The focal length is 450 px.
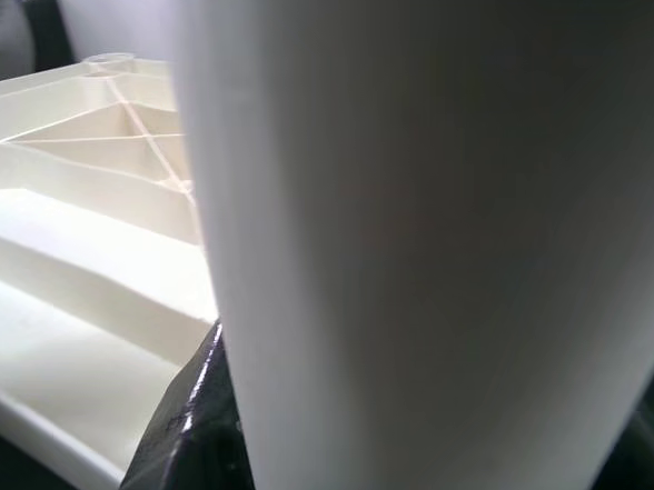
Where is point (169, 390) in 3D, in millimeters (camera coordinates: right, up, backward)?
(-23, -21, -67)

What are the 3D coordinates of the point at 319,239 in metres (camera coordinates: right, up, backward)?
(-0.001, 0.001, -0.051)

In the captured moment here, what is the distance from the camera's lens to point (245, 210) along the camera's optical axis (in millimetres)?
55

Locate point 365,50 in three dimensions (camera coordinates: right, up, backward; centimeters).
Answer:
(0.4, 1.9, -4.3)

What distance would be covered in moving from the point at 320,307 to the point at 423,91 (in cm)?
2.7

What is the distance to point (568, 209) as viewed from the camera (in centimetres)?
4.6

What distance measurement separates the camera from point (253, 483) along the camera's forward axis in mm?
61

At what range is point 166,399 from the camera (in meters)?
0.066

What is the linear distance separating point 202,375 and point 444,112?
0.157ft

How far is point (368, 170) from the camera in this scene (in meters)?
0.047

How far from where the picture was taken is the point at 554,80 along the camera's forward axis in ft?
0.134

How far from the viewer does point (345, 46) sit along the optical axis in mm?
43

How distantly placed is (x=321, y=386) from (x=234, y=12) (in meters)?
0.044

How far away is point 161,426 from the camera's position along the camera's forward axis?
0.062m

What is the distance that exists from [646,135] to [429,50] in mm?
23

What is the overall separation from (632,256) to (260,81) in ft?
0.150

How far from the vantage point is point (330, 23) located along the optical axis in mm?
43

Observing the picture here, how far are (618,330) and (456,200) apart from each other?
0.092 ft
